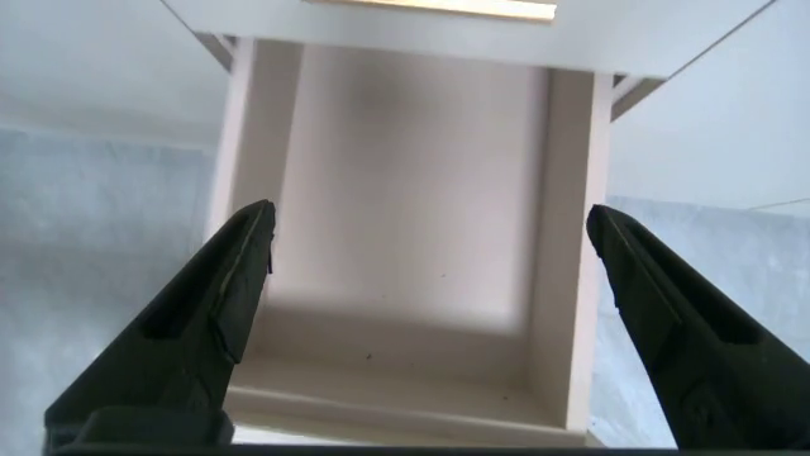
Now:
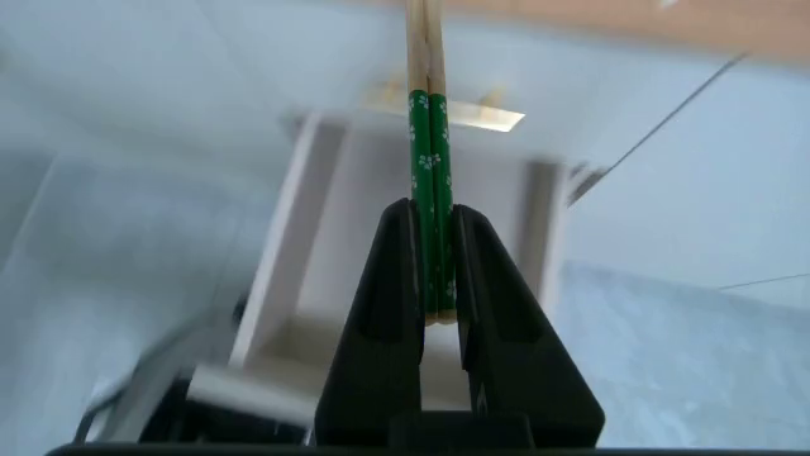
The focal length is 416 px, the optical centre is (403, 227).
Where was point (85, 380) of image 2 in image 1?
[57, 380]
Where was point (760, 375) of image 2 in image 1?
[788, 293]
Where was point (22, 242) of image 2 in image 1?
out of view
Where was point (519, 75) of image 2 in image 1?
out of view
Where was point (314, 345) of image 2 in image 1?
[296, 334]
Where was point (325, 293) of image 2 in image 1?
[301, 271]
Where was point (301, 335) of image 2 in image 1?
[279, 324]
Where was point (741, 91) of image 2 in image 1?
out of view
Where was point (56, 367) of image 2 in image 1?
[21, 370]
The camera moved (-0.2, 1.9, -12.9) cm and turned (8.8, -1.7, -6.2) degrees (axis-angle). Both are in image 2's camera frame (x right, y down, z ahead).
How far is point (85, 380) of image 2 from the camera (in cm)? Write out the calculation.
Match in image 1: (57, 380)
Lens distortion: small
With the camera's turn undone = (57, 380) rotated by (-8.8, 1.7, 6.2) degrees = (38, 412)
Disparity in x = 38 − 85 = -47 px
Pixels from centre = 38 − 403 = -365 px
Depth = (focal length × move right − pixels from centre × move ahead) / disparity = (416 × (-0.2) − (-365) × (-12.9)) / (-47) = (-83.2 − 4708.5) / (-47) = -4791.7 / (-47) = 102.0 cm
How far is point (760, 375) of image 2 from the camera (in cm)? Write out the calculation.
Match in image 1: (788, 293)
Lens distortion: small
With the camera's turn undone = (788, 293) rotated by (-8.8, 1.7, 6.2) degrees = (817, 410)
Disparity in x = 817 − 760 = 57 px
Pixels from centre = 817 − 403 = 414 px
Depth = (focal length × move right − pixels from centre × move ahead) / disparity = (416 × (-0.2) − 414 × (-12.9)) / 57 = (-83.2 − (-5340.6)) / 57 = 5257.4 / 57 = 92.2 cm
